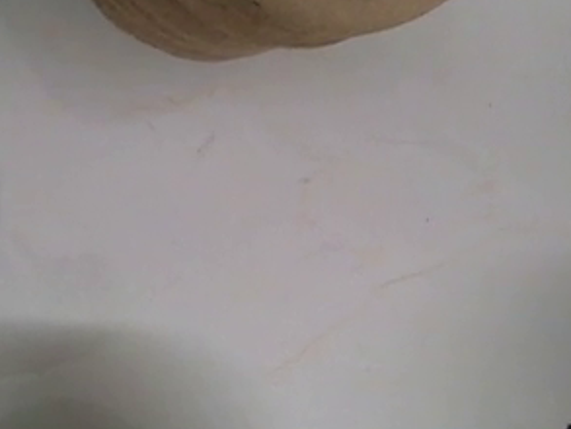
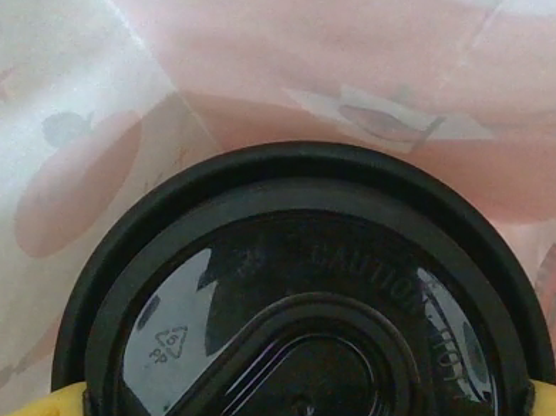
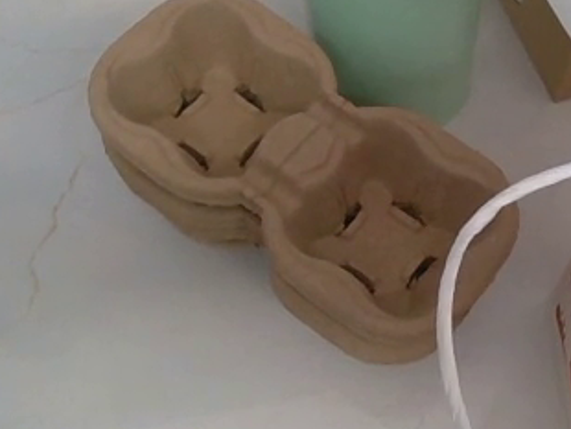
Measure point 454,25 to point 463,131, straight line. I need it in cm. 9.2 centimetres.
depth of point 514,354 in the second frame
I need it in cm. 8.4 centimetres.
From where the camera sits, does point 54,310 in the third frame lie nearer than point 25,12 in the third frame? Yes.
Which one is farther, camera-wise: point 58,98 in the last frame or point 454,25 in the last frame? Point 58,98 in the last frame.
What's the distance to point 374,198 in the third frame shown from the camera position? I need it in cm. 37.9 centimetres.
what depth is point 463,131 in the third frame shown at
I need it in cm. 45.8 centimetres.
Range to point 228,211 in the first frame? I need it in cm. 23.7 centimetres.
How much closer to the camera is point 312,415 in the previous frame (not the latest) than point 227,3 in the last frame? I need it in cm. 29.9 centimetres.
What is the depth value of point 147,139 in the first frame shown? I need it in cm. 22.6 centimetres.
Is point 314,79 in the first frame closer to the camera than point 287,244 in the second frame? No.
